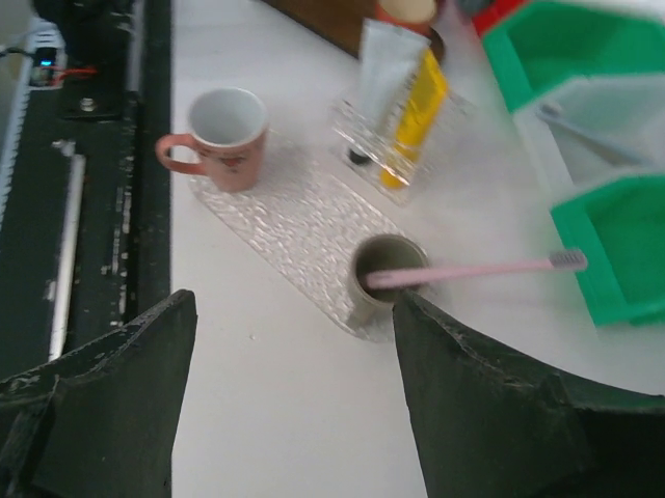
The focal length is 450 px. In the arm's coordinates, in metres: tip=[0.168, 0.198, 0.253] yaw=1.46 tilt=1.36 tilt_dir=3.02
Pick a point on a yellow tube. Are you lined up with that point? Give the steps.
Yellow tube: pixel (429, 92)
Spot straight below the gripper: (282, 404)
Offset right in the picture ~ 0.109 m
Offset up in the picture ~ 0.214 m
Picture right, in the arm's axes = (cos(yaw), sin(yaw)) = (cos(1.46), sin(1.46)) = (0.111, 0.994)
Picture up, in the arm's axes = (-sin(yaw), cos(yaw)) = (-0.994, 0.111)
Move = offset right * picture right + offset up * picture up = 0.109 * (0.111, 0.994) + 0.214 * (-0.994, 0.111) = (-0.201, 0.132) m
New position = tip + move = (0.168, 0.198) + (-0.201, 0.132) = (-0.033, 0.330) m
Distance to move = sqrt((-0.201)**2 + 0.132**2) = 0.240 m
Lined up (within 0.02 m)? 0.240 >= 0.02, so no
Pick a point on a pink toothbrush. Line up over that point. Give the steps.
Pink toothbrush: pixel (569, 259)
Spot straight below the gripper: (282, 404)
Offset right in the picture ~ 0.184 m
Offset up in the picture ~ 0.073 m
Picture right, in the arm's axes = (cos(yaw), sin(yaw)) = (cos(1.46), sin(1.46)) = (0.111, 0.994)
Picture up, in the arm's axes = (-sin(yaw), cos(yaw)) = (-0.994, 0.111)
Move = offset right * picture right + offset up * picture up = 0.184 * (0.111, 0.994) + 0.073 * (-0.994, 0.111) = (-0.052, 0.191) m
New position = tip + move = (0.168, 0.198) + (-0.052, 0.191) = (0.116, 0.389) m
Distance to move = sqrt((-0.052)**2 + 0.191**2) = 0.198 m
Lined up already (within 0.02 m)? 0.198 >= 0.02, so no
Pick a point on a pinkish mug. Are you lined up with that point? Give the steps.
Pinkish mug: pixel (227, 113)
Spot straight below the gripper: (282, 404)
Offset right in the picture ~ -0.056 m
Offset up in the picture ~ 0.239 m
Picture right, in the arm's axes = (cos(yaw), sin(yaw)) = (cos(1.46), sin(1.46)) = (0.111, 0.994)
Picture up, in the arm's axes = (-sin(yaw), cos(yaw)) = (-0.994, 0.111)
Move = offset right * picture right + offset up * picture up = -0.056 * (0.111, 0.994) + 0.239 * (-0.994, 0.111) = (-0.244, -0.029) m
New position = tip + move = (0.168, 0.198) + (-0.244, -0.029) = (-0.076, 0.169) m
Distance to move = sqrt((-0.244)**2 + (-0.029)**2) = 0.246 m
Lined up (within 0.02 m)? 0.246 >= 0.02, so no
